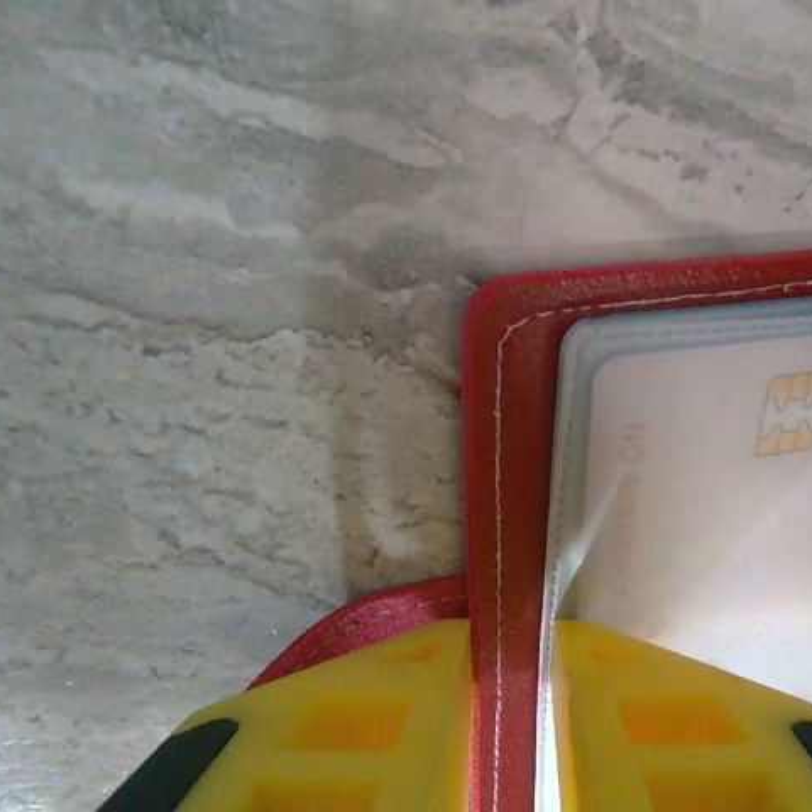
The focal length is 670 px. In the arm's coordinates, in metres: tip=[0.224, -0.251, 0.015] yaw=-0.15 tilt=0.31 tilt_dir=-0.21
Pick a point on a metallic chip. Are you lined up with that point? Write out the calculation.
Metallic chip: pixel (792, 415)
Spot straight below the gripper: (513, 656)
Offset right in the image ≈ 0.035 m
Offset up in the image ≈ 0.035 m
Image right, in the arm's axes = (cos(yaw), sin(yaw)) = (cos(-0.15), sin(-0.15)) = (0.989, -0.149)
Image up, in the arm's axes = (-sin(yaw), cos(yaw)) = (0.149, 0.989)
Move = offset right · image right + offset up · image up = 0.035 · (0.989, -0.149) + 0.035 · (0.149, 0.989) = (0.040, 0.029) m
New position = tip + move = (0.224, -0.251) + (0.040, 0.029) = (0.264, -0.222) m
Distance to move = √(0.040² + 0.029²) = 0.049 m
Lined up (within 0.02 m)? 0.049 ≥ 0.02, so no
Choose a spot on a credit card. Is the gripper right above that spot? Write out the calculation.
Credit card: pixel (750, 542)
Spot straight below the gripper: (513, 656)
Offset right in the image ≈ 0.032 m
Offset up in the image ≈ 0.016 m
Image right, in the arm's axes = (cos(yaw), sin(yaw)) = (cos(-0.15), sin(-0.15)) = (0.989, -0.149)
Image up, in the arm's axes = (-sin(yaw), cos(yaw)) = (0.149, 0.989)
Move = offset right · image right + offset up · image up = 0.032 · (0.989, -0.149) + 0.016 · (0.149, 0.989) = (0.034, 0.011) m
New position = tip + move = (0.224, -0.251) + (0.034, 0.011) = (0.258, -0.240) m
Distance to move = √(0.034² + 0.011²) = 0.036 m
Lined up (within 0.02 m)? 0.036 ≥ 0.02, so no
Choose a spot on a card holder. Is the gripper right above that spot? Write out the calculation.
Card holder: pixel (504, 510)
Spot straight below the gripper: (513, 656)
Offset right in the image ≈ -0.001 m
Offset up in the image ≈ 0.026 m
Image right, in the arm's axes = (cos(yaw), sin(yaw)) = (cos(-0.15), sin(-0.15)) = (0.989, -0.149)
Image up, in the arm's axes = (-sin(yaw), cos(yaw)) = (0.149, 0.989)
Move = offset right · image right + offset up · image up = -0.001 · (0.989, -0.149) + 0.026 · (0.149, 0.989) = (0.003, 0.026) m
New position = tip + move = (0.224, -0.251) + (0.003, 0.026) = (0.227, -0.225) m
Distance to move = √(0.003² + 0.026²) = 0.026 m
Lined up (within 0.02 m)? 0.026 ≥ 0.02, so no
